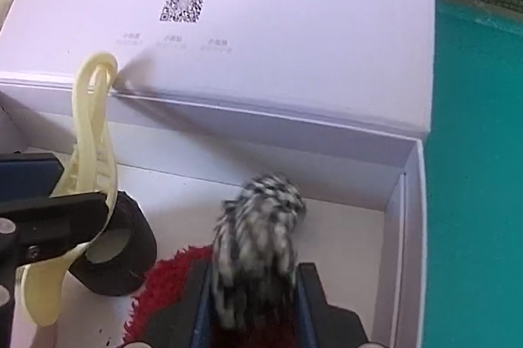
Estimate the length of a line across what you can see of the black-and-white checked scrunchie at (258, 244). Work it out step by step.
Physical size ≈ 2.5 cm
Edges: (212, 246), (296, 259)
Apparent size = √((296 − 212)² + (259 − 246)²) = 85 px
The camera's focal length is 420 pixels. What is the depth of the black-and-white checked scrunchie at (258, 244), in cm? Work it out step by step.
Distance = focal length × physical size ÷ apparent size = 420 × 2.5 ÷ 85 = 12.4 cm
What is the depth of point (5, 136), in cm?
21.3
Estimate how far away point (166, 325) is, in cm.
9.0
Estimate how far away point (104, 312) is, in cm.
17.4
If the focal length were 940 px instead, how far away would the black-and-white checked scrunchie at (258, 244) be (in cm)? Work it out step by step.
Distance = focal length × physical size ÷ apparent size = 940 × 2.5 ÷ 85 = 27.6 cm
